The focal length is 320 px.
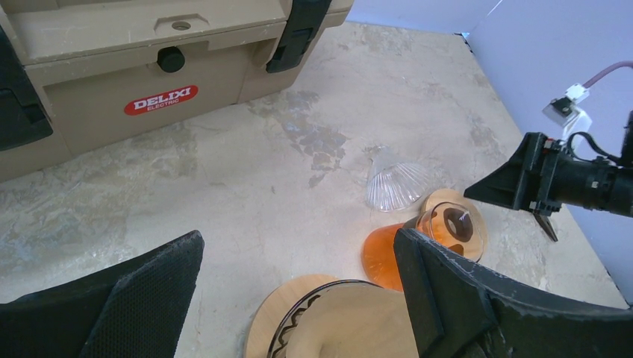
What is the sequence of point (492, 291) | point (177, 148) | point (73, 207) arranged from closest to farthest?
point (492, 291) < point (73, 207) < point (177, 148)

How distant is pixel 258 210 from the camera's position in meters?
0.395

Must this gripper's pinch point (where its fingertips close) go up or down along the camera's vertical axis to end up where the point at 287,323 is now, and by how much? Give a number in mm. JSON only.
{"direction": "down", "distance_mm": 58}

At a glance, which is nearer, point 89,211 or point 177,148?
point 89,211

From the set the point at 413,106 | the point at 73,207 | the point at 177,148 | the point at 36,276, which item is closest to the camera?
the point at 36,276

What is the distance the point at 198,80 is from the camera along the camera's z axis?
340 mm

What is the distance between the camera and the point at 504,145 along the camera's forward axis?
68.7cm

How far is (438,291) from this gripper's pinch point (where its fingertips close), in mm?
66

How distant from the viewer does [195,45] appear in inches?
11.24

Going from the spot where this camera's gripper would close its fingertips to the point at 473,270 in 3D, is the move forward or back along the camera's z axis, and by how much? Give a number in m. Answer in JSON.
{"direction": "back", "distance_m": 0.053}

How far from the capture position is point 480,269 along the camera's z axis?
96 mm

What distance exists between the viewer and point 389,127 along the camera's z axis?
1.841 feet

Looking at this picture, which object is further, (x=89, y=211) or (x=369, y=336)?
(x=89, y=211)

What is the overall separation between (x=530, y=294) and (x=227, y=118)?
416 millimetres

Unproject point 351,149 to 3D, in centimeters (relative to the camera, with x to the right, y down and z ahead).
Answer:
(4.7, -5.0, 50.3)

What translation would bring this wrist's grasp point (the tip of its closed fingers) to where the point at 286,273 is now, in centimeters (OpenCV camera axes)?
(-3.3, 8.3, 22.7)

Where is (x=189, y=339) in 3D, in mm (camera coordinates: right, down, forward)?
(-128, 153, 308)

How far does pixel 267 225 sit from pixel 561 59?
0.747 meters

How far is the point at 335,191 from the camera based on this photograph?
1.492ft

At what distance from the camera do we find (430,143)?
1.930ft

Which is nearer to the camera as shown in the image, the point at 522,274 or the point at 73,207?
the point at 73,207

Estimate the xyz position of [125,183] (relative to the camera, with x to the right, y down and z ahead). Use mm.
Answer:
(-213, 2, 345)

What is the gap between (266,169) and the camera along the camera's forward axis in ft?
1.394

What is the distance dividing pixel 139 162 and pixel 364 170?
0.995 ft

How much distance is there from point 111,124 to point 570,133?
1.761 feet

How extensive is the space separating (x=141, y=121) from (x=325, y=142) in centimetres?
24.6

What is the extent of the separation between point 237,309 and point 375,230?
0.213m
